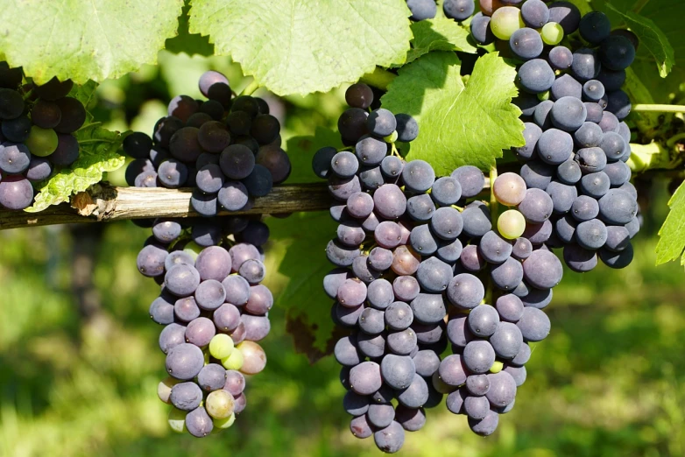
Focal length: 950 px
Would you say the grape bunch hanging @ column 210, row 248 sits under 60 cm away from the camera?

Yes

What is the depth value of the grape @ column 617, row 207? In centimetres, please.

39

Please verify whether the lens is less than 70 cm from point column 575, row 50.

Yes

